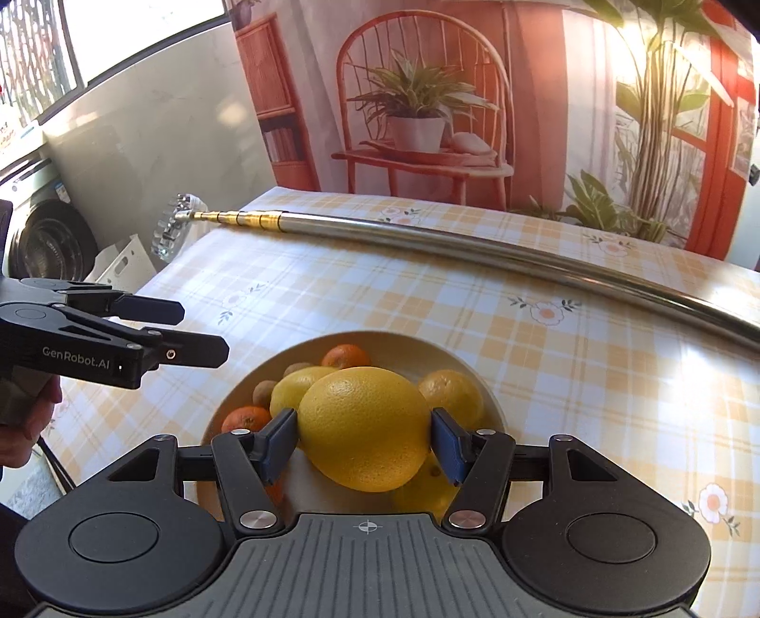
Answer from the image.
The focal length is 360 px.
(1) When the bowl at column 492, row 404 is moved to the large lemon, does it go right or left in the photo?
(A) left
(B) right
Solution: A
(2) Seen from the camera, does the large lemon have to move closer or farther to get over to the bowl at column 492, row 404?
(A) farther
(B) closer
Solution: A
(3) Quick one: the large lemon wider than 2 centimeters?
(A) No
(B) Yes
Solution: B
